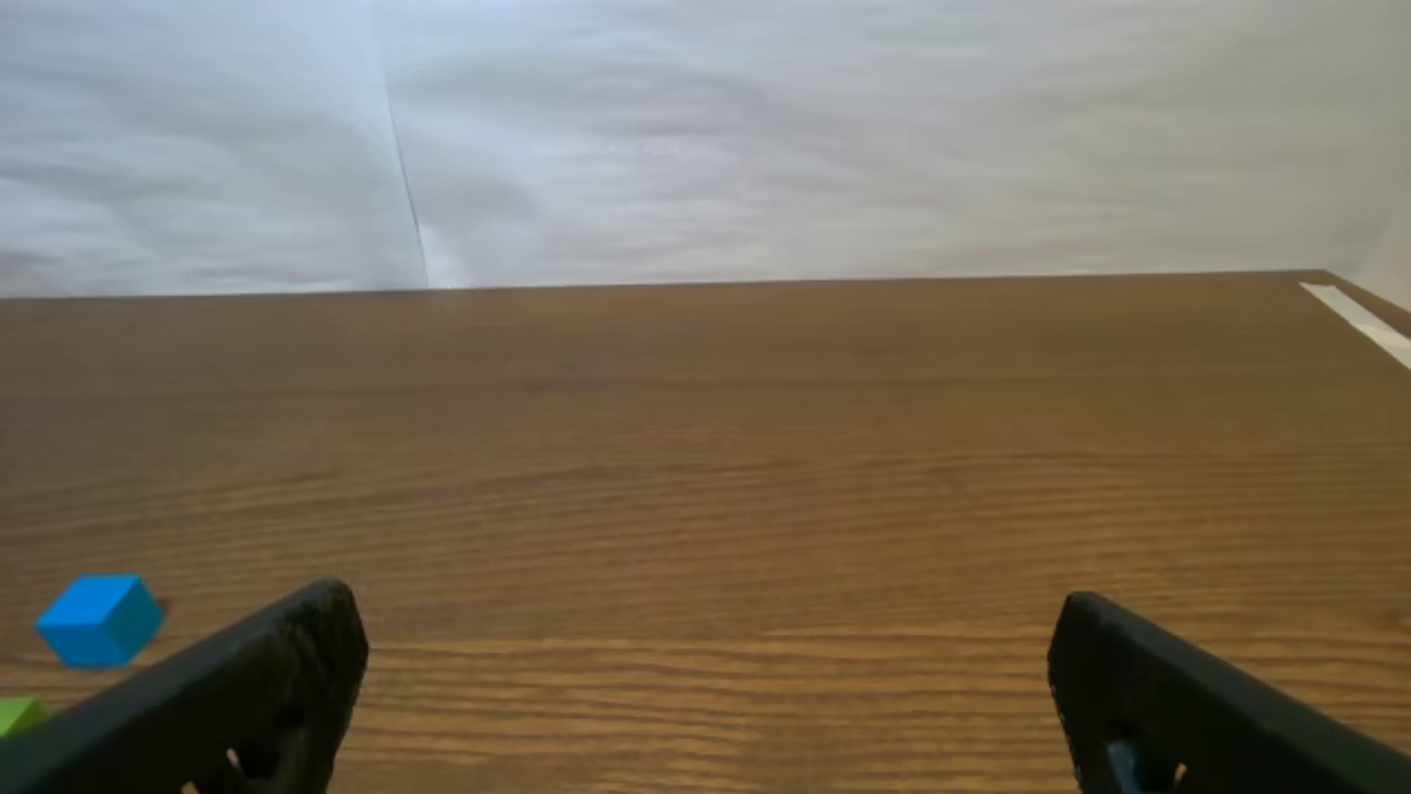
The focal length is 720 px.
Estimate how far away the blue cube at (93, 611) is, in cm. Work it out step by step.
Physical size ≈ 4.0 cm
Opposite edges: (68, 586), (135, 653)
Size in the image = √((135 - 68)² + (653 - 586)²) = 95 px
Distance = focal length · physical size / size in the image = 720 · 4.0 / 95 = 30.3 cm
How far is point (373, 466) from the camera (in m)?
0.420
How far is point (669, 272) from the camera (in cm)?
63.5
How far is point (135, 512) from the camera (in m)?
0.387
